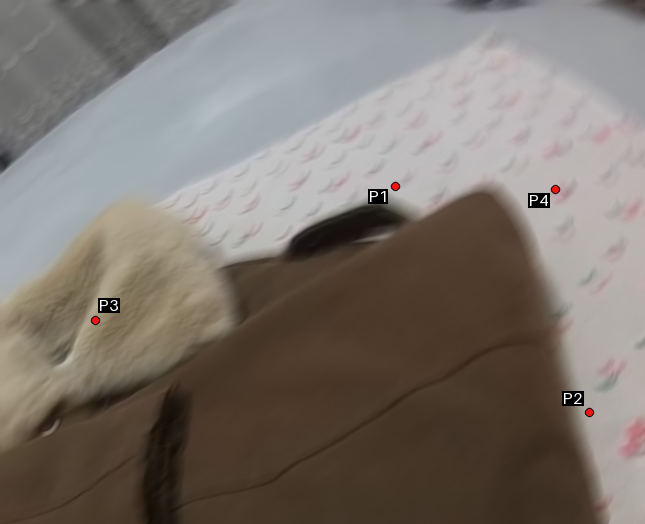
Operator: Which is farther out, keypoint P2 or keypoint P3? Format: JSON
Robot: {"result": "keypoint P3"}
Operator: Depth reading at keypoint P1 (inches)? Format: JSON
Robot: {"result_in": 14}
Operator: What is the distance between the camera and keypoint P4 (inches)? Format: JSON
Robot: {"result_in": 11}
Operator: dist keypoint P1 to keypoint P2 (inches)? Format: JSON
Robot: {"result_in": 8}
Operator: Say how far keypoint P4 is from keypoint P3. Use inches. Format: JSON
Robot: {"result_in": 12}
